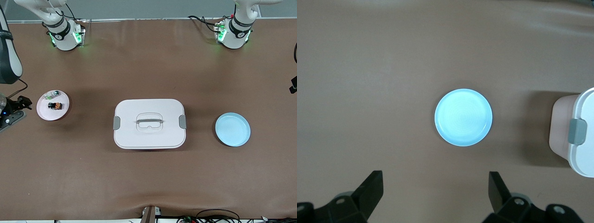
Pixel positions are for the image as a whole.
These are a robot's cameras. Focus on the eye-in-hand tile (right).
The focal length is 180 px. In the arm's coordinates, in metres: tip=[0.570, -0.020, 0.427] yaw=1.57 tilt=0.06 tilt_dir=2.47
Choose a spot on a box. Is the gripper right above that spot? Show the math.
Box: pixel (575, 139)
Going straight down, the gripper lands at: (439, 127)
Offset right in the picture ~ 0.346 m
Offset up in the picture ~ -0.022 m
Picture right, in the arm's axes = (cos(yaw), sin(yaw)) = (cos(1.57), sin(1.57)) = (0.001, 1.000)
Picture up, in the arm's axes = (-sin(yaw), cos(yaw)) = (-1.000, 0.001)
Move = offset right * picture right + offset up * picture up = 0.346 * (0.001, 1.000) + (-0.022) * (-1.000, 0.001) = (0.022, 0.346) m
Target = tip + move = (0.570, -0.020) + (0.022, 0.346) = (0.592, 0.326) m
Distance to move = sqrt(0.022**2 + 0.346**2) = 0.347 m
Lined up (within 0.02 m)? 0.347 >= 0.02, so no
